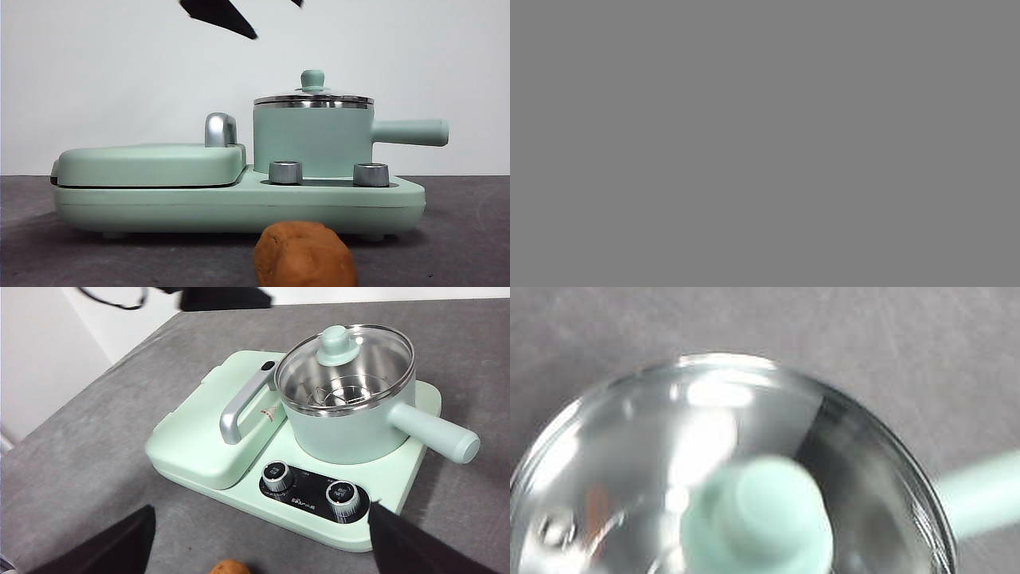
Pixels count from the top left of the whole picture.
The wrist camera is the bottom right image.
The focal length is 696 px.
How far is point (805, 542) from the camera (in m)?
0.209
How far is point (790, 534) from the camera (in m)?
0.202
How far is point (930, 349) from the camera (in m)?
0.508
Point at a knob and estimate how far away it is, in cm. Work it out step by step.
Position in the image: (753, 534)
Opposite edges: (685, 562), (827, 518)
Size in pixels = sqrt((827 - 685)**2 + (562 - 518)**2) = 149 px
Real size ~ 4.6 cm
Distance from the camera = focal length * real size / size in pixels = 696 * 4.6 / 149 = 21.5 cm
